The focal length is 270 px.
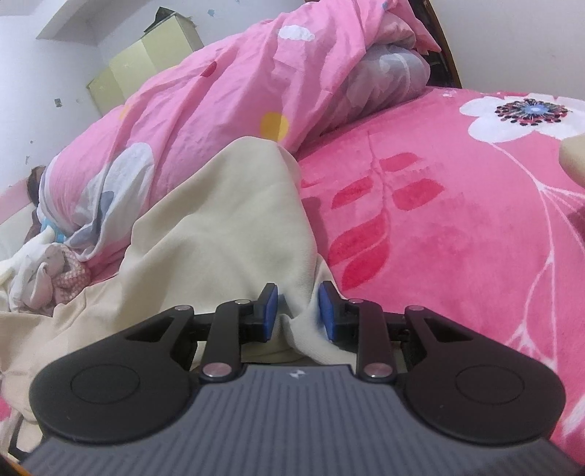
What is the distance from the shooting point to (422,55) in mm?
571

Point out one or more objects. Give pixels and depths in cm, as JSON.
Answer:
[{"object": "bed", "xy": [457, 227], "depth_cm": 15.7}]

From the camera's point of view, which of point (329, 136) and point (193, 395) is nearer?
point (193, 395)

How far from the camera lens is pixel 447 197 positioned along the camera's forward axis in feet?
0.623

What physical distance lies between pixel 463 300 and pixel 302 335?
0.259 feet

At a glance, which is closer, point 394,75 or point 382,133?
point 382,133

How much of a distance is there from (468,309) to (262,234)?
12.1cm

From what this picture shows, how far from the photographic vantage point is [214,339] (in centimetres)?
7.0

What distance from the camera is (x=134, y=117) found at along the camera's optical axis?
0.391 metres

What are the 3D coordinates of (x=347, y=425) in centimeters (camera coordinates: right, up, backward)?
(0.9, -3.7, -4.2)

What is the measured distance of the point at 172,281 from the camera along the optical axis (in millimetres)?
153

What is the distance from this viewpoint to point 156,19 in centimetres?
148.4

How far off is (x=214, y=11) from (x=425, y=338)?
2.699 metres

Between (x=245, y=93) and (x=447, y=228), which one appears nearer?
(x=447, y=228)

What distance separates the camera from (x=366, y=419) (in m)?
0.043

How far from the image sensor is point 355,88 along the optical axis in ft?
1.526

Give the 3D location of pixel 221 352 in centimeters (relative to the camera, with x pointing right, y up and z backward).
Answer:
(-2.0, -3.2, -6.5)

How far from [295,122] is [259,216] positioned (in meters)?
0.305
